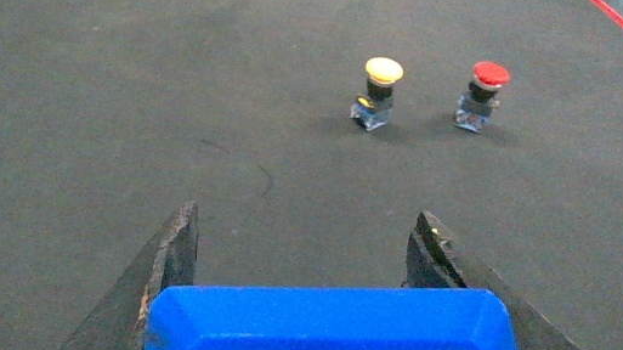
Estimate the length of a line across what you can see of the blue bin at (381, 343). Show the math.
Real size ≈ 4.9 cm
Edge pixels: (146, 343), (514, 343)
Size in pixels = 514 - 146 = 368 px
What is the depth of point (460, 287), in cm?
7.3
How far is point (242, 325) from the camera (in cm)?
6.1
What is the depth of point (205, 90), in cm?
60.1
